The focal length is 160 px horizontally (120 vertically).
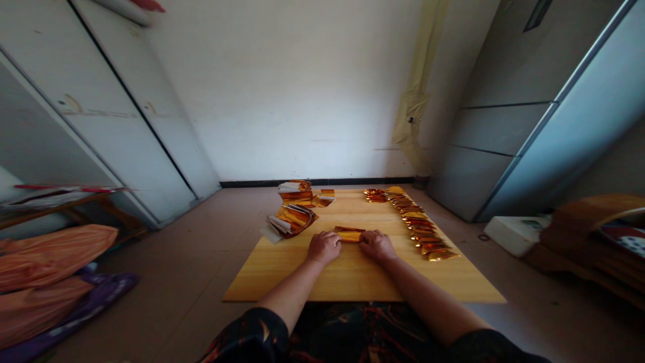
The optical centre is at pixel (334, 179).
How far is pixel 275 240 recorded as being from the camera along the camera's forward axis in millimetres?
501

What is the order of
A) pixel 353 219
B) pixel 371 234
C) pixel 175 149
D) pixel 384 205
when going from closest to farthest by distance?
pixel 371 234, pixel 353 219, pixel 384 205, pixel 175 149

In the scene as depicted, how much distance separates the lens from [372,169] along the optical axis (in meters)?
1.86

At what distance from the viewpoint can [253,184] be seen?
1.99 metres

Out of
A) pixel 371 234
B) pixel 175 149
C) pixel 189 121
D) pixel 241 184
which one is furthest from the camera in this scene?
pixel 241 184

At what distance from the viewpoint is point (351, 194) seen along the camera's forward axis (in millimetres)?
781

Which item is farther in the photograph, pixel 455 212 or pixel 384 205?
pixel 455 212

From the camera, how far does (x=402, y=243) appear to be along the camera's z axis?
0.48m

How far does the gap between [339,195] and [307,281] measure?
1.589 ft

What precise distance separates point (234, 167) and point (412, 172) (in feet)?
6.90

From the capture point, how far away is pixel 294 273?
0.34m

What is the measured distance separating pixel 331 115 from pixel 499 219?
68.70 inches

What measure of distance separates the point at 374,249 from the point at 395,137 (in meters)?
1.57

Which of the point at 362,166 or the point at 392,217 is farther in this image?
the point at 362,166

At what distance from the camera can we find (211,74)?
1302 mm

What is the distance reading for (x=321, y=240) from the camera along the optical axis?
1.402 ft

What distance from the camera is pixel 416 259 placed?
1.403 feet

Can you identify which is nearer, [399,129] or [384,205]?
[384,205]

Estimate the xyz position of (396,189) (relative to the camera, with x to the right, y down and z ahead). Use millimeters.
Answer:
(324, 69, 834)

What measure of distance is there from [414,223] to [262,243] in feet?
1.71

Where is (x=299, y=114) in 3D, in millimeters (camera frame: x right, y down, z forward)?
(-357, -858, 1589)

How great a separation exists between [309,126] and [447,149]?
133.8 cm

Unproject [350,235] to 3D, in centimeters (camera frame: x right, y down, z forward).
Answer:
(5.0, 24.4, 51.7)
